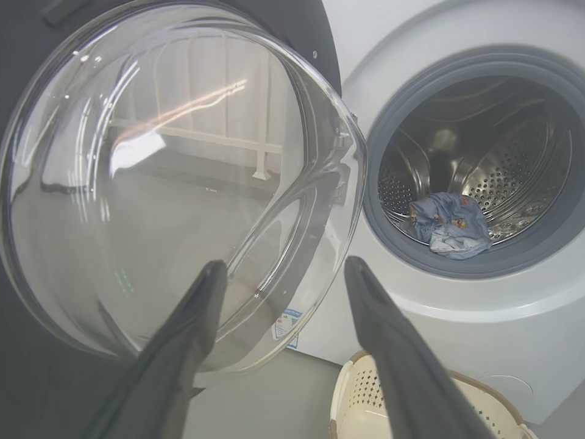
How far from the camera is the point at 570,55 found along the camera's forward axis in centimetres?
34.5

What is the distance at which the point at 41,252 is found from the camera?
0.523ft

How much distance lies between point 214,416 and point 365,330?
612mm

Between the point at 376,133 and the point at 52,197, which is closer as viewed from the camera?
the point at 52,197

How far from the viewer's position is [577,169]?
0.41 m

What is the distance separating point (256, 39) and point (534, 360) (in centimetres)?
65.3

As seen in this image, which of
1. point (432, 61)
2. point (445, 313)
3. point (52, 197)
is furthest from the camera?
point (445, 313)

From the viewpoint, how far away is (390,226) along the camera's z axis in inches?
20.37

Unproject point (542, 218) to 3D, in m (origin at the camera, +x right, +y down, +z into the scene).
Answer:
(0.400, -0.002, 0.458)

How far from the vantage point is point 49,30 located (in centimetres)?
14.2

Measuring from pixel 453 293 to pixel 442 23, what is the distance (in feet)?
1.36

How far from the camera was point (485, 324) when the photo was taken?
0.49 meters

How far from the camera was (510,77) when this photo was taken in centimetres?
37.4

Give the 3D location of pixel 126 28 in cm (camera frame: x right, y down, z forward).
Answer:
(-9.0, -10.4, 16.2)

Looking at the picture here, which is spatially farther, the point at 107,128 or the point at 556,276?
the point at 556,276

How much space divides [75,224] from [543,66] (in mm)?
510

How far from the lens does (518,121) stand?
0.66 meters

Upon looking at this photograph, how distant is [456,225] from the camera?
572mm

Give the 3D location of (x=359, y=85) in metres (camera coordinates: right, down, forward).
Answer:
(0.097, -0.192, 0.430)

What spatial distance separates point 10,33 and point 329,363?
723 millimetres

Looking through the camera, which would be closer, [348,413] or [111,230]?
[111,230]

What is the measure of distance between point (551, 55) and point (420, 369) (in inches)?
18.51

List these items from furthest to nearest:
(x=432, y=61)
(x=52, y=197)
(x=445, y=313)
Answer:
(x=445, y=313) > (x=432, y=61) > (x=52, y=197)
